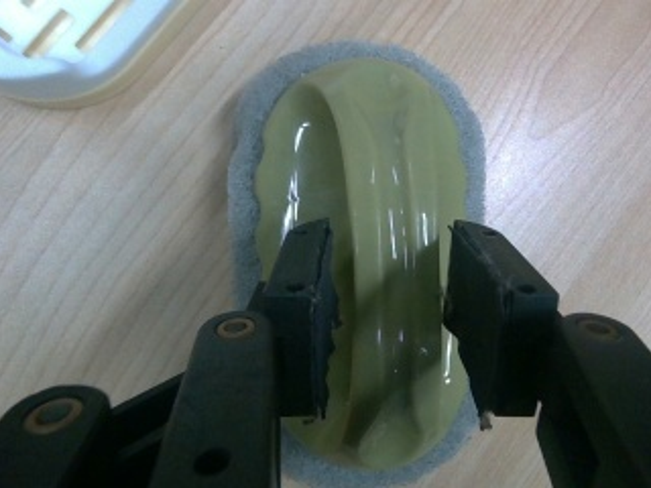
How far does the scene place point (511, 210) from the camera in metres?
0.16

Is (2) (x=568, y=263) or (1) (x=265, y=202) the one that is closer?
(1) (x=265, y=202)

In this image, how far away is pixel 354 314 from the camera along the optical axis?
95 millimetres

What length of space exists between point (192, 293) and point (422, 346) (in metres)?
0.09

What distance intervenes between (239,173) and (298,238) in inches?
1.75

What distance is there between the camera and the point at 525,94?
0.521ft

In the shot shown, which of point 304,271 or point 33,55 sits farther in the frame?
point 33,55

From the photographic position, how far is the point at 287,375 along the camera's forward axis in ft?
0.25

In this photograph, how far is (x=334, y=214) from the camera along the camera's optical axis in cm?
10.7

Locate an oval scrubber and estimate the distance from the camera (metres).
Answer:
[377, 153], 0.095 metres

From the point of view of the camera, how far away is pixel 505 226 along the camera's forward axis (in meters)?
0.16

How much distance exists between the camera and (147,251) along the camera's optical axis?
0.15m

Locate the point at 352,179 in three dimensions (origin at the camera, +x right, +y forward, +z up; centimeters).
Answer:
(0.6, 9.3, 1.4)

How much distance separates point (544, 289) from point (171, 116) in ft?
0.41

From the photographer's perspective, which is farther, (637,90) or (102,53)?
(637,90)

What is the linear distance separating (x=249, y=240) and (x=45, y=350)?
8.1cm

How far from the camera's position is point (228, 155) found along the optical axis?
0.494 feet

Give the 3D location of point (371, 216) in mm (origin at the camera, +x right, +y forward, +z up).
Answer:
(10, 94, 6)
